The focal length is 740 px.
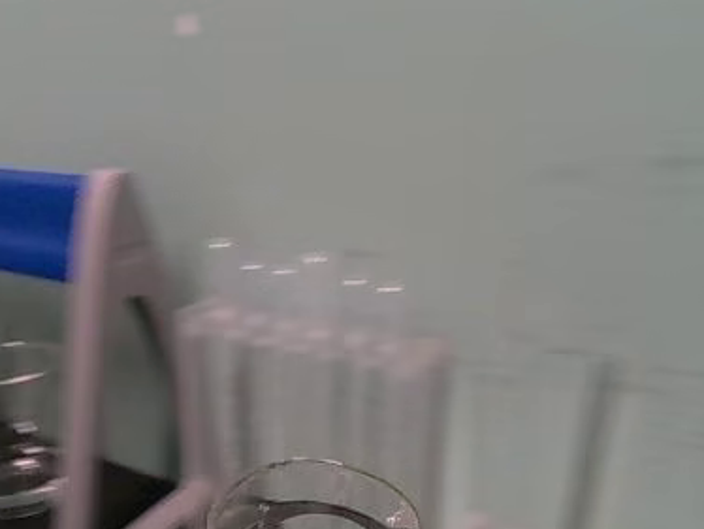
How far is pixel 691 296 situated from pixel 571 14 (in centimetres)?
15.2

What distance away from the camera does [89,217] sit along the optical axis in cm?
43.5

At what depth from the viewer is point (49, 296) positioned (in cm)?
62.7

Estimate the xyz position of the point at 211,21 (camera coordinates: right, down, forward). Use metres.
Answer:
(-0.091, -0.157, 0.486)

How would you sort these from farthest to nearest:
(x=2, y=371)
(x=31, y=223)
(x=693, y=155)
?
1. (x=2, y=371)
2. (x=31, y=223)
3. (x=693, y=155)

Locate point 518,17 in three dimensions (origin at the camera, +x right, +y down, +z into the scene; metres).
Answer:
(0.084, -0.125, 0.397)

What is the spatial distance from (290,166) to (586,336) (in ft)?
0.677

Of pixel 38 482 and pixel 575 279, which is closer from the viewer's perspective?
pixel 575 279

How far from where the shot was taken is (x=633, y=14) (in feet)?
1.222

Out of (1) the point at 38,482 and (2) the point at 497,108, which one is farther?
(1) the point at 38,482

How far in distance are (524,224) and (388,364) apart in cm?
10.6

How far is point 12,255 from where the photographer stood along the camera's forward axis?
0.478m

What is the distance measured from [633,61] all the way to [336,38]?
16.4 centimetres

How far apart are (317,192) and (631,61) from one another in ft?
0.629

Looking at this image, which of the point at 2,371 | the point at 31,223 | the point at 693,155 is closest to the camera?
the point at 693,155

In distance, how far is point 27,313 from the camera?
25.45 inches

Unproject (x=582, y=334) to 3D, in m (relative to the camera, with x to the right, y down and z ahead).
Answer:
(0.125, 0.039, 0.415)

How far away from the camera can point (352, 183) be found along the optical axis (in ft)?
1.518

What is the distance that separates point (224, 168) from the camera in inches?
19.94

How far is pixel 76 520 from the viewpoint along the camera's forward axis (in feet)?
1.448

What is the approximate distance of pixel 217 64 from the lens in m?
0.491

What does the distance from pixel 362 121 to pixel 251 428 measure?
8.87 inches

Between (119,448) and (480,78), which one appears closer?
(480,78)
